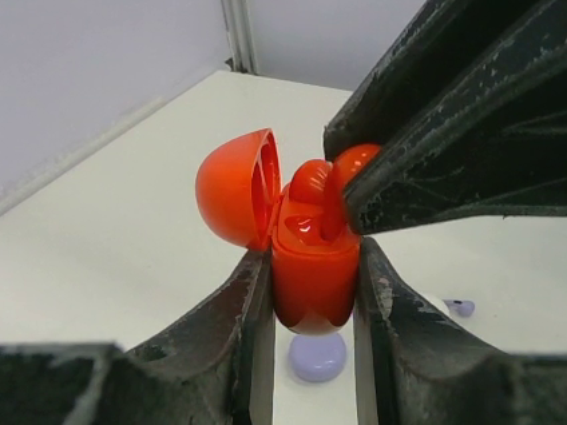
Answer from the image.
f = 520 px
From the viewpoint of this photo, the point at (238, 7) is 928 mm away.
The point at (372, 3) appears at a camera distance of 802 mm.
Of the point at (393, 424) and the point at (431, 55), the one sitting further away is the point at (431, 55).
By my estimate, the point at (538, 146) is 95 mm from the camera.
